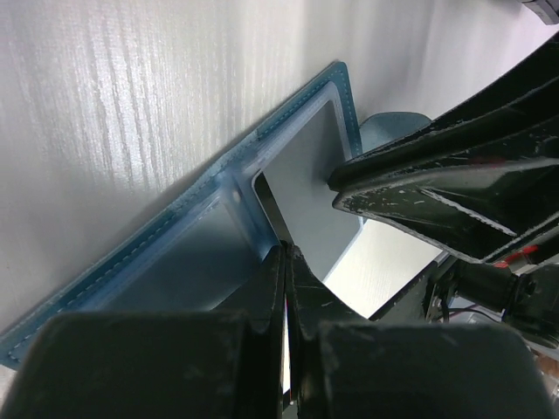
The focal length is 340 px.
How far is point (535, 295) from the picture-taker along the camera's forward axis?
1.232ft

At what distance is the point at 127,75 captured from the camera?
89mm

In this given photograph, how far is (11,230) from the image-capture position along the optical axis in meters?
0.081

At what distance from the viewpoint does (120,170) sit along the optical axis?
96mm

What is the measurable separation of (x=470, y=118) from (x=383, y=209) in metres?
0.051

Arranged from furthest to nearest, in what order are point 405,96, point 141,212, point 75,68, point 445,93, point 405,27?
point 445,93, point 405,96, point 405,27, point 141,212, point 75,68

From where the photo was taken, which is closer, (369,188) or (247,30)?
(247,30)

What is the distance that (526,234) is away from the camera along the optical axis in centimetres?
14.3

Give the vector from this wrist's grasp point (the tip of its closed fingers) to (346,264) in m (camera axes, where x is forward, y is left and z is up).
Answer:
(0.073, -0.040, -0.016)

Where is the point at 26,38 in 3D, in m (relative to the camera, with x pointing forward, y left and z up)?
(0.072, 0.055, 0.037)

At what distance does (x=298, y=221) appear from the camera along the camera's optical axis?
153 mm

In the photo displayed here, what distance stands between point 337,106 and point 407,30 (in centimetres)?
7.4

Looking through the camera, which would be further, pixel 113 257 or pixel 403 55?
pixel 403 55

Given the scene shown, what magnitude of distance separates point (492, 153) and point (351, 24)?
0.081 meters

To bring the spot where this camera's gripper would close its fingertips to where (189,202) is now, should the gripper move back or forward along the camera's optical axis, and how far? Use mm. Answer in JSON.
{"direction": "back", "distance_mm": 37}

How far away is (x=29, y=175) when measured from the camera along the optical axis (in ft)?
0.263

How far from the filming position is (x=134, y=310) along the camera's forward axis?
10.6cm

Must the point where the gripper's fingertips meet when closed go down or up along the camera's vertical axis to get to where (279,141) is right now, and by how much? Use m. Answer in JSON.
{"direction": "up", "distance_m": 0.045}

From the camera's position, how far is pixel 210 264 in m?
0.124

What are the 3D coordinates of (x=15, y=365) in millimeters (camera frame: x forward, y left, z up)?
(91, 72, -42)

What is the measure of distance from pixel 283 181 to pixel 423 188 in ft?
0.189

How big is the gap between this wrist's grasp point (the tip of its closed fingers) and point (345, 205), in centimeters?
3.4

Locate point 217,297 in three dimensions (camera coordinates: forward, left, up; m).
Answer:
(0.132, 0.026, -0.034)

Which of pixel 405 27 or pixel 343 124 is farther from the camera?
pixel 405 27

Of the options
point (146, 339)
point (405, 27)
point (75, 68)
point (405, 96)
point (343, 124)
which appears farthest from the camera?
point (405, 96)

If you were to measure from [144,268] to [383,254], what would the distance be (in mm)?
204

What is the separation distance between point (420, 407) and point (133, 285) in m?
0.095
